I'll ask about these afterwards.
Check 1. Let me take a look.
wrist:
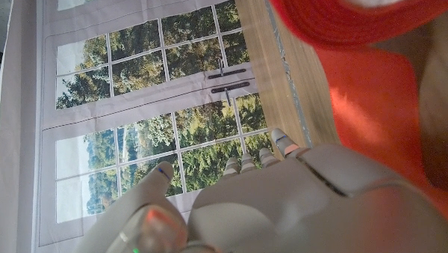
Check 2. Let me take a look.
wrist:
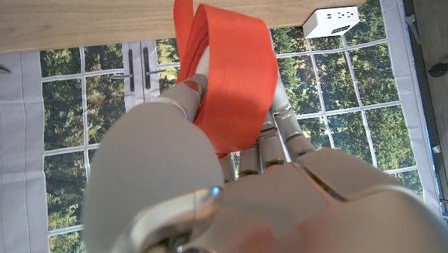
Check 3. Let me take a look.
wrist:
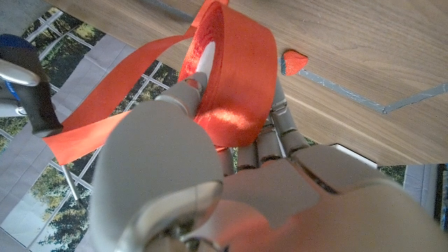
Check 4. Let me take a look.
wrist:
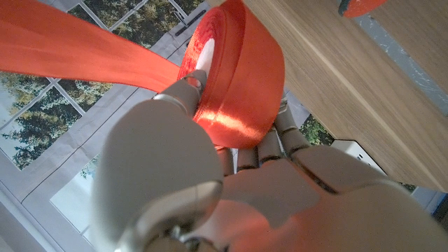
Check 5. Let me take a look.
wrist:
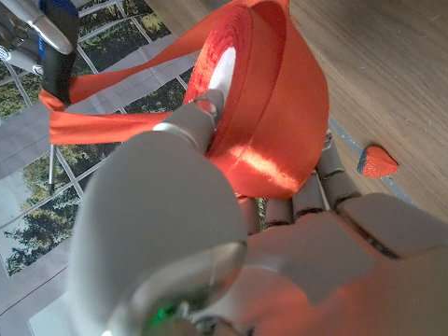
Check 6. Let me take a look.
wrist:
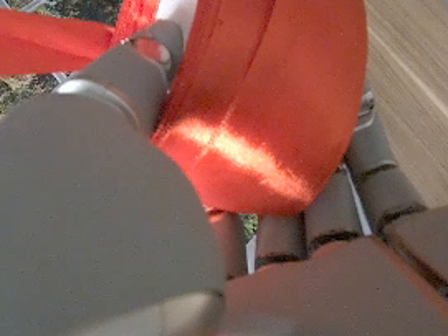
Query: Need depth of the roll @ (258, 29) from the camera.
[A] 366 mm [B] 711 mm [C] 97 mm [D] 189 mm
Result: C
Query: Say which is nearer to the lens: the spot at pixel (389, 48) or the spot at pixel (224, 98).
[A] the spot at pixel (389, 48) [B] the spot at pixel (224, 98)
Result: B
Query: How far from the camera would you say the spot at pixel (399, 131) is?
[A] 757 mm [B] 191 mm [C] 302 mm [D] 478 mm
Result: D
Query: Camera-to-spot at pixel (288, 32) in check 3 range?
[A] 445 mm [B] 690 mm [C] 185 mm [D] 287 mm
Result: D
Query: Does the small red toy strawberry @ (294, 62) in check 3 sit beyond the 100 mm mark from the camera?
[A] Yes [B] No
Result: A
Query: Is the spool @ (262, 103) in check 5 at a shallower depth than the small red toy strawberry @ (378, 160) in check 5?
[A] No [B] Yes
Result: B
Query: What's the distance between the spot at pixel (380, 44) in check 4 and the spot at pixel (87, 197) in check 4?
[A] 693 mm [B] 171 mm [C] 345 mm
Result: A
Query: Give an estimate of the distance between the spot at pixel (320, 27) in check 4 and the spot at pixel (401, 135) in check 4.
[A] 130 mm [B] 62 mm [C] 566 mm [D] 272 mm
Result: D
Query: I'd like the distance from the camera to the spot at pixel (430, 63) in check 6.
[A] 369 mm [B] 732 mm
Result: A
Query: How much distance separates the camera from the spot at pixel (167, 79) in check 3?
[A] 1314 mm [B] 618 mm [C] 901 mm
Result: B
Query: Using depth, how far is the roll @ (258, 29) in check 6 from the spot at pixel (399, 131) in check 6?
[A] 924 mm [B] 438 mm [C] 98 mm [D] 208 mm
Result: B
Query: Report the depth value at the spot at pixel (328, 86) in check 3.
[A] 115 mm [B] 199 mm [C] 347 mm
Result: C
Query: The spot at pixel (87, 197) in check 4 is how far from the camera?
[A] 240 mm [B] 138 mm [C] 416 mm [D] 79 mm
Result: C
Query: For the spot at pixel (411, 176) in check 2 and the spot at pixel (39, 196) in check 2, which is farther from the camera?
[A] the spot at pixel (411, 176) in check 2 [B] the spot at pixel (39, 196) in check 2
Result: A
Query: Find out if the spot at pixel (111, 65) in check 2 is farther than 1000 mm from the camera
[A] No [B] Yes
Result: A
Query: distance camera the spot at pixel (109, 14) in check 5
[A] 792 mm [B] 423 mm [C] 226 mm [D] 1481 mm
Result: A
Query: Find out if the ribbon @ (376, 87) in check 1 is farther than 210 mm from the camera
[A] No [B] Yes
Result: A
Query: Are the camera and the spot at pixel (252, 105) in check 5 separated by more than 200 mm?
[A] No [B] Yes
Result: A
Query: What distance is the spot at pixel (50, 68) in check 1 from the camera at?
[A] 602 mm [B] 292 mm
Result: A
